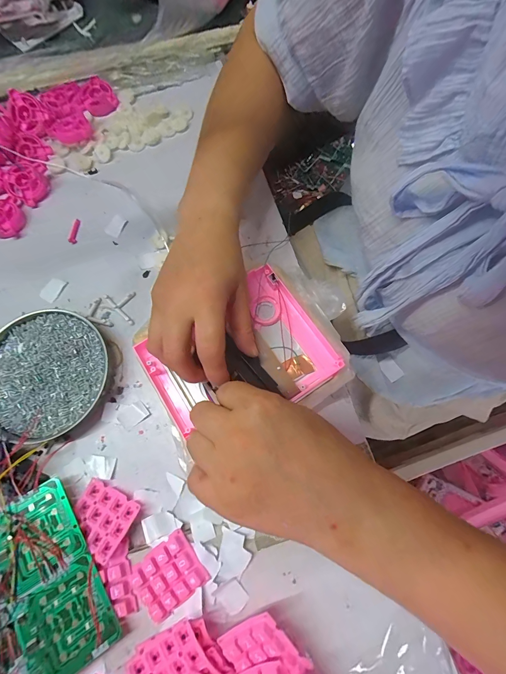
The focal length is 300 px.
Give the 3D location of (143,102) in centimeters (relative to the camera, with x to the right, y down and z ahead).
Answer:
(-16.0, -34.1, 44.2)

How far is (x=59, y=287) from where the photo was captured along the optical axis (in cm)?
36.2

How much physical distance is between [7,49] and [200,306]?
58.8 centimetres

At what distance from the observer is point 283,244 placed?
0.37 meters

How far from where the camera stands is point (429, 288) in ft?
0.78

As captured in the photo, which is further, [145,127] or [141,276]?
[145,127]

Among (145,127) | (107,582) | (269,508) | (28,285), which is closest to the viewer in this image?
(269,508)

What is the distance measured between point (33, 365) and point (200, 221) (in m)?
0.24

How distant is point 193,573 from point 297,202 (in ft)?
2.53

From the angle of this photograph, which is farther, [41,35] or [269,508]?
[41,35]

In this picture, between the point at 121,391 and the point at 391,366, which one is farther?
the point at 391,366

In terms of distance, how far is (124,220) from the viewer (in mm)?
388

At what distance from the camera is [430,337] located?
27.1 cm

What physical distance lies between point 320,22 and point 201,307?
241 millimetres

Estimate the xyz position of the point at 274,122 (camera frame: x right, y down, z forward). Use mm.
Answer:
(22, -215, 304)

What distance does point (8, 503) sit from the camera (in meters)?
0.28

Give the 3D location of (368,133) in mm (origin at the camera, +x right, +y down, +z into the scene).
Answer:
(97, -171, 254)

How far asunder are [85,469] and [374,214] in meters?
0.37

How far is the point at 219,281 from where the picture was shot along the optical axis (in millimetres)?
227

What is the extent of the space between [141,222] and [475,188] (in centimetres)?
34.9

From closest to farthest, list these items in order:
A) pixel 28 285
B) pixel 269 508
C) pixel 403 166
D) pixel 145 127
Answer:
1. pixel 269 508
2. pixel 403 166
3. pixel 28 285
4. pixel 145 127

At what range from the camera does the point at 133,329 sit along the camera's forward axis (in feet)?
1.15

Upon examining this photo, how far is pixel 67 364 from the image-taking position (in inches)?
12.85
